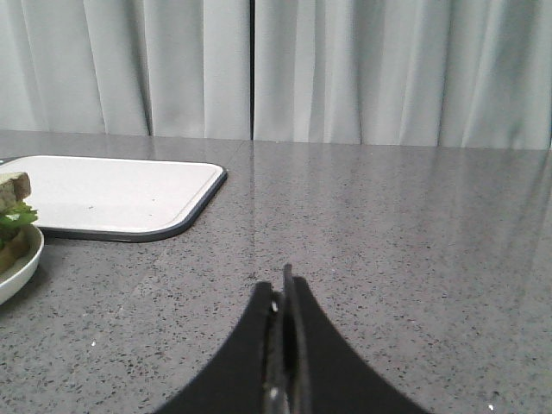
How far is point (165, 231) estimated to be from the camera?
39.2cm

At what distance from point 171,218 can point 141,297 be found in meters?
0.126

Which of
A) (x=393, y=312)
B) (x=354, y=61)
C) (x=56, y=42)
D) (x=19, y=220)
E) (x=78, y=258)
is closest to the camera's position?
(x=393, y=312)

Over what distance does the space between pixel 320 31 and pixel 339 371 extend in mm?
704

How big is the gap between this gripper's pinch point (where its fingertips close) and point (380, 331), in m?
0.181

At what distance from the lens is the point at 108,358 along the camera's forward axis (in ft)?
0.815

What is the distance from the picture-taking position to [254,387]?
0.067m

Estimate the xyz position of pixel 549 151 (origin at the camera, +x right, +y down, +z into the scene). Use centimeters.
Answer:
(47.4, -7.8, 73.5)

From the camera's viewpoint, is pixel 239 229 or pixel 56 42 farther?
pixel 56 42

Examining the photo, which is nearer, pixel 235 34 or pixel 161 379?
pixel 161 379

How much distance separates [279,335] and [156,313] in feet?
0.723

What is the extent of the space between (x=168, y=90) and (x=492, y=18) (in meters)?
0.550

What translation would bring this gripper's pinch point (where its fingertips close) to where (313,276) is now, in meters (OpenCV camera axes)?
(0.029, 0.031, 0.220)

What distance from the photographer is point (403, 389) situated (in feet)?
0.757

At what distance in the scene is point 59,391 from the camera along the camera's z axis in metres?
0.225

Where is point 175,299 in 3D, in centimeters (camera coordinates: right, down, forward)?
(-7.0, 7.3, 30.5)

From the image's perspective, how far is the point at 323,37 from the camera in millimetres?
708

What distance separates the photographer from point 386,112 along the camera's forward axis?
2.432 ft

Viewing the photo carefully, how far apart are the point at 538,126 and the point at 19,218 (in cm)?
76.4

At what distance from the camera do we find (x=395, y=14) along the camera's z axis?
690mm

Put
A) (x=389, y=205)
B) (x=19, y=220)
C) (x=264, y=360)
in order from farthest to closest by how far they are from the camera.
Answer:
(x=389, y=205)
(x=19, y=220)
(x=264, y=360)

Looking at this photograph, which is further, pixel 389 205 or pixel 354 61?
pixel 354 61

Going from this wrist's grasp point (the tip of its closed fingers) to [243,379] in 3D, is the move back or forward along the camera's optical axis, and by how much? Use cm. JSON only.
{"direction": "back", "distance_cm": 4.7}

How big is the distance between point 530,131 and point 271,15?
48.1 cm

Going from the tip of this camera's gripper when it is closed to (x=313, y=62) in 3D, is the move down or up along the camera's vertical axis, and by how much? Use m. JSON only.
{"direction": "up", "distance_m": 0.258}

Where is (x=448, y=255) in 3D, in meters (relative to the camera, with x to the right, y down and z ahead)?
(0.153, 0.051, 0.373)

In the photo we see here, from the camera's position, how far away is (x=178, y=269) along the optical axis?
1.126ft
